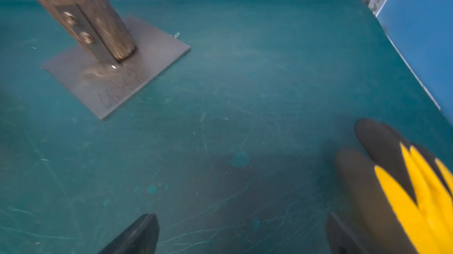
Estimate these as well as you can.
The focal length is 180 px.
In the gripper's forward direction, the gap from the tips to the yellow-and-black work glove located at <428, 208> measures 3.0 cm.
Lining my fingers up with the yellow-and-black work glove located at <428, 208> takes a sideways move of 13.5 cm right.
